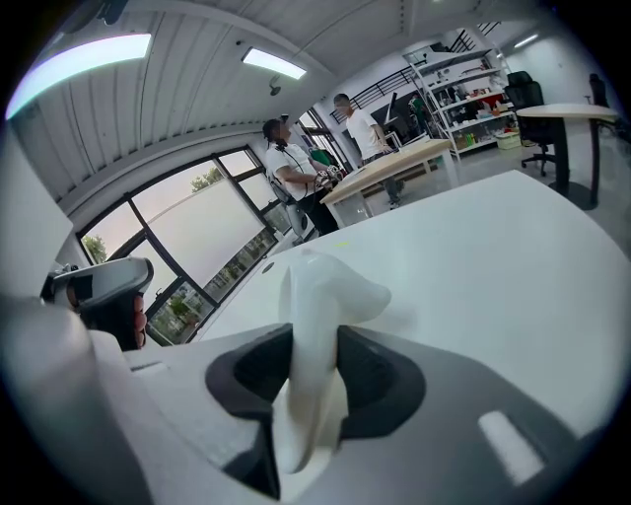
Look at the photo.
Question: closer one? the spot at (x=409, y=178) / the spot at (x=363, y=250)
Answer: spot at (x=363, y=250)

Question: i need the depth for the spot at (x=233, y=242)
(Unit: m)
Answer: 2.37

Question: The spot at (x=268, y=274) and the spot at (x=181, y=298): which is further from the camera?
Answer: spot at (x=181, y=298)

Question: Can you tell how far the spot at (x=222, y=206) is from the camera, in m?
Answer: 2.30

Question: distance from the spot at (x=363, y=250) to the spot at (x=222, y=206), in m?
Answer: 2.83

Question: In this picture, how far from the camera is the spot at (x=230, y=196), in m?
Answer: 2.43

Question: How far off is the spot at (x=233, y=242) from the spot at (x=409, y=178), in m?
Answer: 3.60

